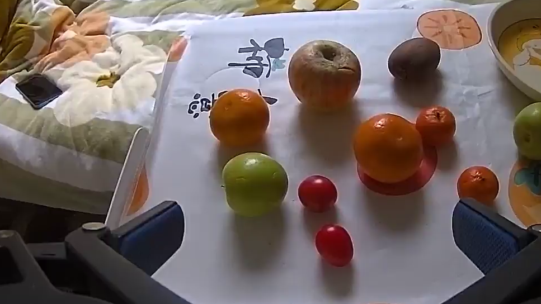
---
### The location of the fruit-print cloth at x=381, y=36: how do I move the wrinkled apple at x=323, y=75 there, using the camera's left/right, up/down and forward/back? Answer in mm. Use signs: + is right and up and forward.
+74, +60, +121

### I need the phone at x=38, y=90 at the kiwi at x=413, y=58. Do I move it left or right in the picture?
right

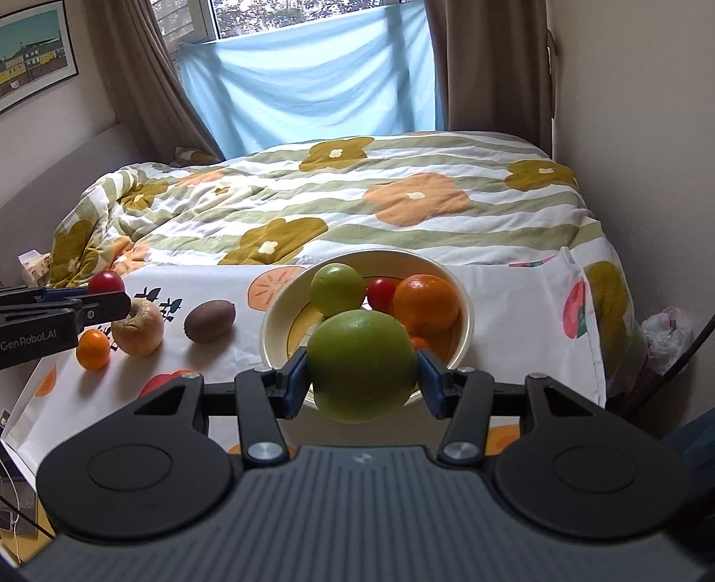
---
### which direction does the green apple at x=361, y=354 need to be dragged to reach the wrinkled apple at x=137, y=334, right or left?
left

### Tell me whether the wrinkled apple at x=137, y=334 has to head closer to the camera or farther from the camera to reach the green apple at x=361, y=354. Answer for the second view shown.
closer

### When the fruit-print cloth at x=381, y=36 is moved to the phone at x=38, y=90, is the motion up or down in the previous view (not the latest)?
down

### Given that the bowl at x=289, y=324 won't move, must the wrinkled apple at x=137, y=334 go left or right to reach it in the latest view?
right

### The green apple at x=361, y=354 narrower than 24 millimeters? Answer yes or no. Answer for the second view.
No.

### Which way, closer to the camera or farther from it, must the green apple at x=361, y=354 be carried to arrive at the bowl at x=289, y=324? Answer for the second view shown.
farther

